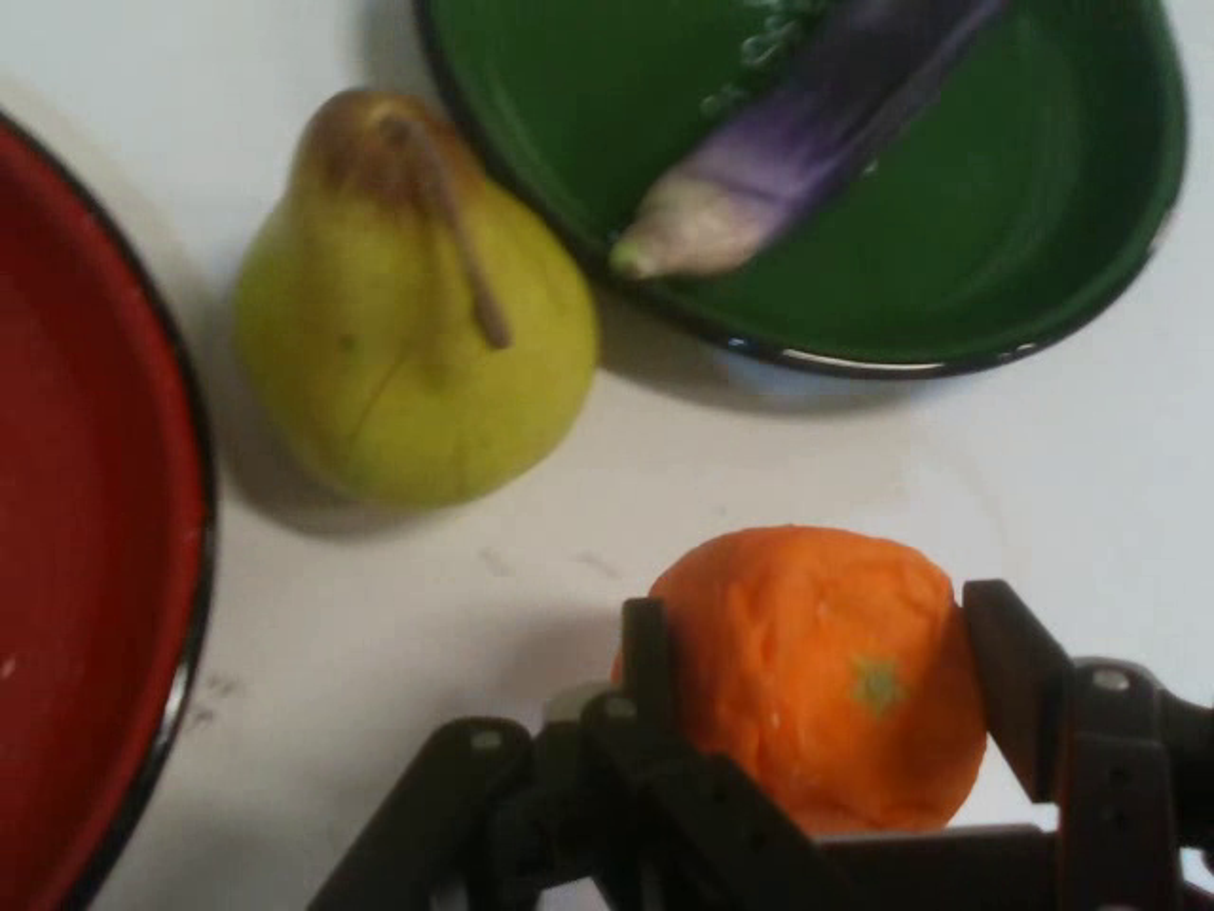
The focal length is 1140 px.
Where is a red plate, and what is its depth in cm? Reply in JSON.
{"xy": [76, 572], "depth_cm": 23.8}
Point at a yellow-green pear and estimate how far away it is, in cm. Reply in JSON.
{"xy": [403, 314], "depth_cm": 20.4}
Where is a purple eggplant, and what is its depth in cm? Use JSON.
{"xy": [816, 133], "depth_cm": 28.4}
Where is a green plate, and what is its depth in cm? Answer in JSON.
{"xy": [1063, 211], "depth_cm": 33.0}
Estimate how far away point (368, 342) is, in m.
0.208
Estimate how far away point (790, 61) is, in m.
0.306
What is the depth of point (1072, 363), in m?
0.326
